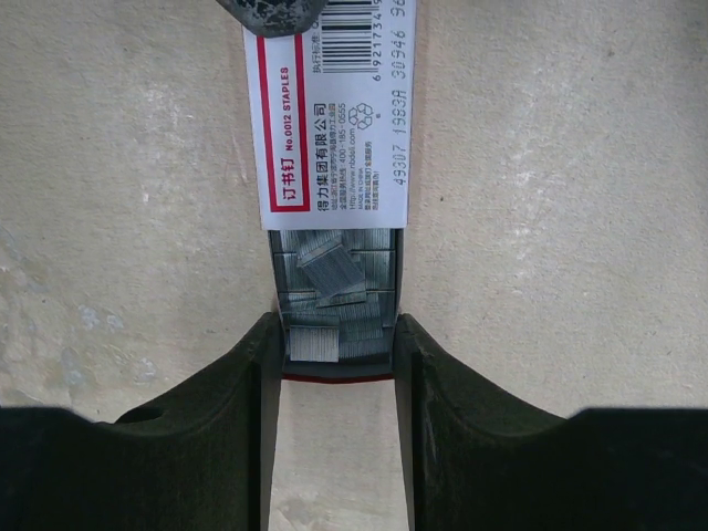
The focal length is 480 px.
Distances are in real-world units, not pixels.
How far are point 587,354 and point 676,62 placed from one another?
91mm

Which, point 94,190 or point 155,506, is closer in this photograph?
point 155,506

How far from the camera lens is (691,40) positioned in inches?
4.76

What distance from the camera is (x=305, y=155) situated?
0.116 meters

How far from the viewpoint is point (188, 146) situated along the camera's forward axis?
0.128 m

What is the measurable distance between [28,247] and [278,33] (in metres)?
0.098

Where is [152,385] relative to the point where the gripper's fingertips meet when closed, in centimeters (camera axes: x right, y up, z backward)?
(-6.4, -2.3, -1.3)

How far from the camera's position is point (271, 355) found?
115 millimetres

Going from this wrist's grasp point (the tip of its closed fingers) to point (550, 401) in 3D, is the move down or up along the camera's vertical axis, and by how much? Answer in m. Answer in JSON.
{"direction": "down", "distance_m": 0.031}

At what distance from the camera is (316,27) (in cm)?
10.3

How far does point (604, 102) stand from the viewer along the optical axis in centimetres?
12.6

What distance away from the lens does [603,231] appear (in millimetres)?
143

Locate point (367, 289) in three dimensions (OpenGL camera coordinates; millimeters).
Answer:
(4, -7, -135)

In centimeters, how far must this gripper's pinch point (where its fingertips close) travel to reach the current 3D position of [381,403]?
3.9

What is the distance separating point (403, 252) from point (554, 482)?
104mm

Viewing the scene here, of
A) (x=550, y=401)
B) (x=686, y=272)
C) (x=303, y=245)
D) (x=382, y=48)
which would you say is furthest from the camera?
(x=550, y=401)

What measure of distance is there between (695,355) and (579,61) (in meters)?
0.110

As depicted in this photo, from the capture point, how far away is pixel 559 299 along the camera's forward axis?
152 mm

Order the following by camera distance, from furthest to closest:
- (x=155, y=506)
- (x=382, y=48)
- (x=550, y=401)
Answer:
(x=550, y=401)
(x=382, y=48)
(x=155, y=506)

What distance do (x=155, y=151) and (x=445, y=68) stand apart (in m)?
0.079

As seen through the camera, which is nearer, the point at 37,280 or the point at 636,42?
the point at 636,42

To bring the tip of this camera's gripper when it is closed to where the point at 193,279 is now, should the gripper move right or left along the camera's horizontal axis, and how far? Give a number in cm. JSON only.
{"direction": "left", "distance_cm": 4.4}

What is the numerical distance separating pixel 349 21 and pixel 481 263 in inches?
3.07

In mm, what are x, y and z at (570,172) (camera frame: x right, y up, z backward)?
(60, 26, -134)

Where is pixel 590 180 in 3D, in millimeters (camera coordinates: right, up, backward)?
(66, 24, -136)

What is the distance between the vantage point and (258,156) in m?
0.115
